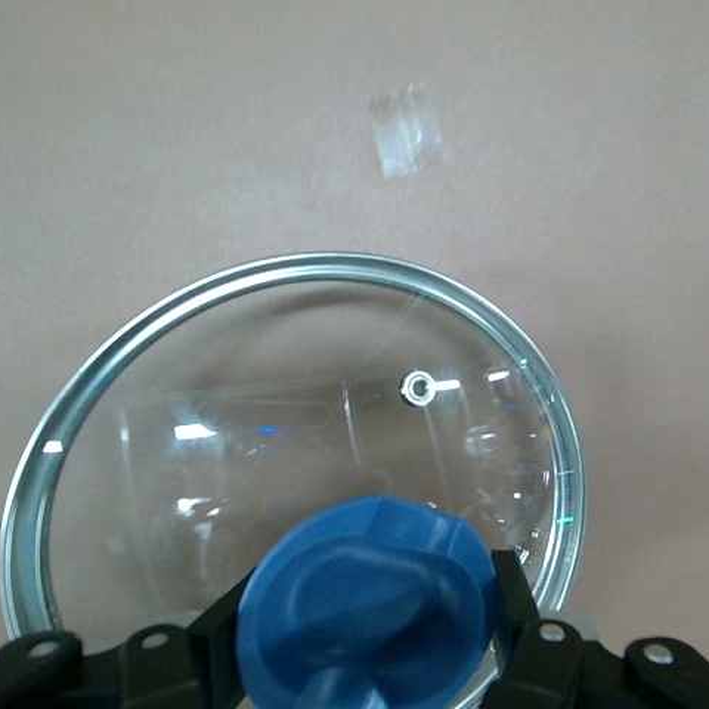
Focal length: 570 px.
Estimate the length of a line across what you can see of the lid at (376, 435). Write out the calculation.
True size ≈ 15.8 cm
Edge pixels: (17, 468), (571, 418)
Size in the image = sqrt((571 - 17)^2 + (468 - 418)^2) = 556 px
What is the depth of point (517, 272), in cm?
22.3
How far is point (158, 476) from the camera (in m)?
0.188
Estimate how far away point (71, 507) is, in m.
0.194
